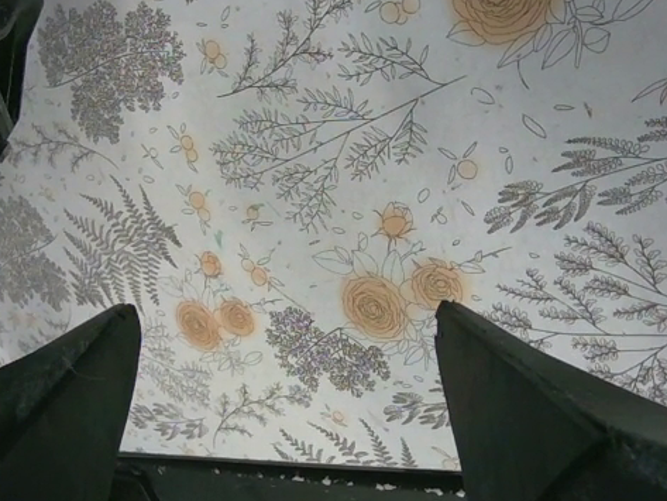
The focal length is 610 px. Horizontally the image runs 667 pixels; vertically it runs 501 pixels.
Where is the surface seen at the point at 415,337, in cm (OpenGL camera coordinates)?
(4.3, -4.7, -33.3)

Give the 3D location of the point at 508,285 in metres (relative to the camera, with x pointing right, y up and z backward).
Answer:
(0.081, -0.016, -0.293)

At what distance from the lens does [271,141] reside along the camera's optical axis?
327 mm

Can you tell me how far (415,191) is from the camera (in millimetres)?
296

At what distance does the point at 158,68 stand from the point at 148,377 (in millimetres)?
255

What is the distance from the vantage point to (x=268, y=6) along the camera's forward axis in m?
0.294

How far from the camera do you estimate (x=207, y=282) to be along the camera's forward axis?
40.0 cm

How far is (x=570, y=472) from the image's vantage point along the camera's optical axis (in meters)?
0.081

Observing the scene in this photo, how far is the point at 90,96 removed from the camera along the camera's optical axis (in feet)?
1.263

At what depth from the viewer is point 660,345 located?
268mm

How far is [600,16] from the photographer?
22.9 cm

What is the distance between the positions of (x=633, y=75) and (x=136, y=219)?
0.309 m

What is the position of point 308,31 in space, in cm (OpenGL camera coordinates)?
(-1.3, 10.5, -29.0)

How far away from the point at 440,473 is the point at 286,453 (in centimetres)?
11.8

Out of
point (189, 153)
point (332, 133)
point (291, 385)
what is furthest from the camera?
point (291, 385)

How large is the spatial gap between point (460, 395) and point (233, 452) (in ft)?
1.216

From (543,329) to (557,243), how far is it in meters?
0.045

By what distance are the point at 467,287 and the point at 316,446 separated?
175 millimetres

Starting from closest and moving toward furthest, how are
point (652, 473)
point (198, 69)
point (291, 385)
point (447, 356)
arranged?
point (652, 473), point (447, 356), point (198, 69), point (291, 385)

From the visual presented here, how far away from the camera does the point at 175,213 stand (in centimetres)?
39.0

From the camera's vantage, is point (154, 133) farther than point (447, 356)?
Yes

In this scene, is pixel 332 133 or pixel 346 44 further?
pixel 332 133

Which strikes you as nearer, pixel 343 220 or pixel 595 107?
pixel 595 107
